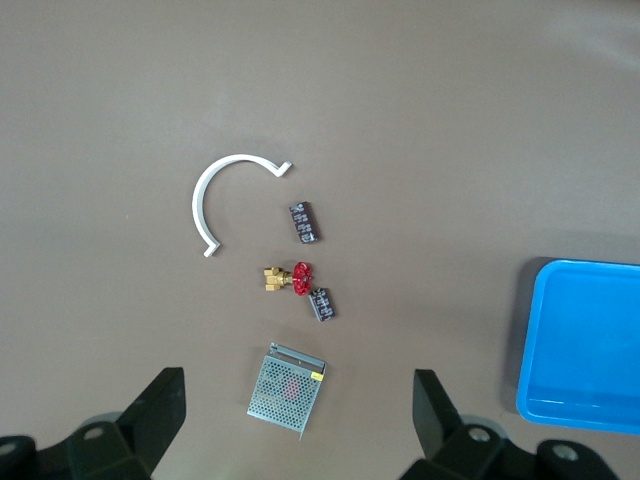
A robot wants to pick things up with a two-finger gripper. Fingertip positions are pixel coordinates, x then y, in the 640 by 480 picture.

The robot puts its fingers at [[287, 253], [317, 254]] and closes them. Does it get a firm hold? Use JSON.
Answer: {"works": false, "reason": "misses"}

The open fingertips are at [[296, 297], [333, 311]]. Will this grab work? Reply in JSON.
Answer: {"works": false, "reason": "slips"}

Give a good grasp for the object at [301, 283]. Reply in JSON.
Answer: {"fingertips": [[289, 276], [316, 276]]}

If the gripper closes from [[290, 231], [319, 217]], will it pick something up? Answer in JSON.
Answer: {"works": true}

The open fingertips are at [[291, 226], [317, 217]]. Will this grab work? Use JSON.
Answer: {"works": true}

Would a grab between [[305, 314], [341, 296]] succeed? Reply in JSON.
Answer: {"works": true}

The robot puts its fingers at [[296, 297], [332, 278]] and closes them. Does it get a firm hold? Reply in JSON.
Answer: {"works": false, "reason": "blocked"}

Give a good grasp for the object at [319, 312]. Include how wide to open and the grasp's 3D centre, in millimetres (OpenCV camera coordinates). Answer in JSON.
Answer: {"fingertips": [[309, 307], [335, 297]], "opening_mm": 47, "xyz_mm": [-1, 94, 631]}

